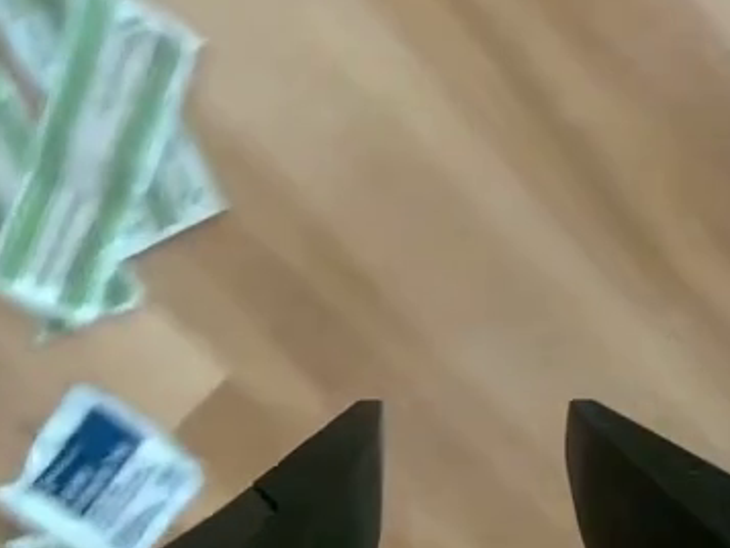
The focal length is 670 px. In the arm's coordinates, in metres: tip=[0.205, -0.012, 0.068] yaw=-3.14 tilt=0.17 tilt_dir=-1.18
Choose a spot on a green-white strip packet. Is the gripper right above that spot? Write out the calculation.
Green-white strip packet: at (111, 119)
Where the gripper would land: (478, 319)
Gap right in the picture ~ -0.100 m
Gap up in the picture ~ 0.055 m
Picture right, in the arm's axes = (cos(yaw), sin(yaw)) = (cos(-3.14), sin(-3.14)) = (-1.000, -0.002)
Picture up, in the arm's axes = (-sin(yaw), cos(yaw)) = (0.002, -1.000)
Move = gap right * picture right + gap up * picture up = -0.100 * (-1.000, -0.002) + 0.055 * (0.002, -1.000) = (0.100, -0.055) m
Goal = tip + move = (0.205, -0.012) + (0.100, -0.055) = (0.305, -0.067) m
Length of the move = sqrt(0.100**2 + (-0.055)**2) = 0.114 m
Lined up (within 0.02 m)? 0.114 >= 0.02, so no
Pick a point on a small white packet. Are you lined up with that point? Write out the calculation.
Small white packet: at (103, 491)
Where the gripper would land: (478, 319)
Gap right in the picture ~ -0.113 m
Gap up in the picture ~ -0.055 m
Picture right, in the arm's axes = (cos(yaw), sin(yaw)) = (cos(-3.14), sin(-3.14)) = (-1.000, -0.002)
Picture up, in the arm's axes = (-sin(yaw), cos(yaw)) = (0.002, -1.000)
Move = gap right * picture right + gap up * picture up = -0.113 * (-1.000, -0.002) + (-0.055) * (0.002, -1.000) = (0.113, 0.055) m
Goal = tip + move = (0.205, -0.012) + (0.113, 0.055) = (0.318, 0.043) m
Length of the move = sqrt(0.113**2 + 0.055**2) = 0.126 m
Lined up (within 0.02 m)? 0.126 >= 0.02, so no
